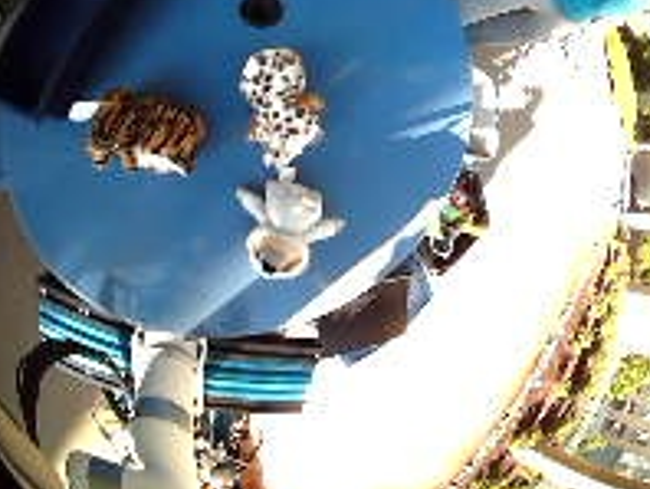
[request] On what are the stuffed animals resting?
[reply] On a round blue surface.
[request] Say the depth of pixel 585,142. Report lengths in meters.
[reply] 2.863 m
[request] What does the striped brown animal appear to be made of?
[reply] It appears to be made of soft plush fabric.
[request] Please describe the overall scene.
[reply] Several small toy animals lie on a rounded blue surface: one is brown with dark stripes, one is white with dark spots, and one is plain and pale. Below the blue surface there are bright blue and black striped bands, and the area to the right is strongly lit. Some greenery is visible along the right edge.
